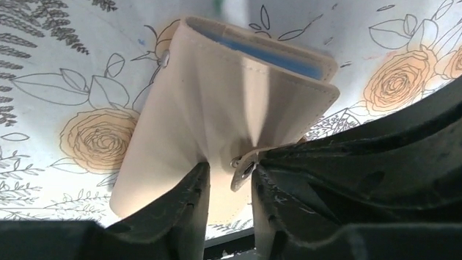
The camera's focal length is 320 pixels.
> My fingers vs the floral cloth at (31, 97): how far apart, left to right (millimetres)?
The arm's lateral step to align the jaws with the floral cloth at (31, 97) is 73 mm left.
